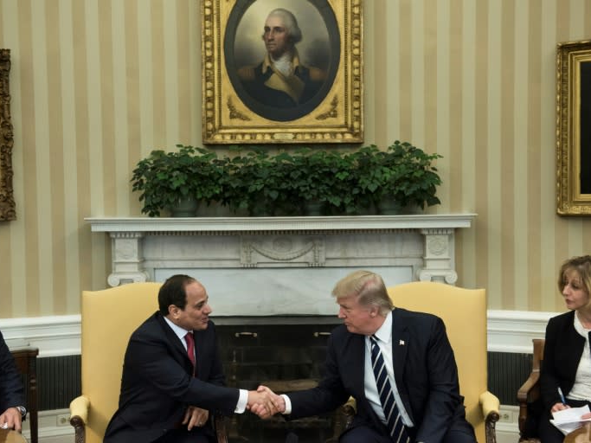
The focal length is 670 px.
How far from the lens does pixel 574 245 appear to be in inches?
191

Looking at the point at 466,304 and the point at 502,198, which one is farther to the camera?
the point at 502,198

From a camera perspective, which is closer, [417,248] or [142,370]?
[142,370]

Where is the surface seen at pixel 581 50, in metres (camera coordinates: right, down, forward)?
(2.00, -1.20, 4.70)

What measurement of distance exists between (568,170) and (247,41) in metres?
2.51

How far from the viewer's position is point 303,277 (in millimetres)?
4920

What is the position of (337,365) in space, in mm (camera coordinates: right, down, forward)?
(191, 663, 3068)

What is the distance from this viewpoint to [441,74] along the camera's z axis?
499 cm

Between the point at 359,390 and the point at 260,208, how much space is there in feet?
6.91

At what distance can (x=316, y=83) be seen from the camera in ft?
16.5

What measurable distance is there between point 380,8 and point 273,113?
1123 mm

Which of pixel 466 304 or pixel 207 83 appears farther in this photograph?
pixel 207 83

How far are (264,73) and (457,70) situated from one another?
144cm

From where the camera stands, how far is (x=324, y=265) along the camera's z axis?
489 centimetres

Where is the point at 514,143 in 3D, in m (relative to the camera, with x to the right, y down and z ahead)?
(1.61, -0.58, 4.93)

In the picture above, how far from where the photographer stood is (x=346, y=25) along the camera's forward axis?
4.96m

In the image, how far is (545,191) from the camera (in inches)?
193

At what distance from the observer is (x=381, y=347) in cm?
294

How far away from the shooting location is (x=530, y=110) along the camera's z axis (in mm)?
4896

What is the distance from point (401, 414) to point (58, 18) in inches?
149

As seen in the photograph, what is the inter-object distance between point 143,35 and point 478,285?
3.15 metres
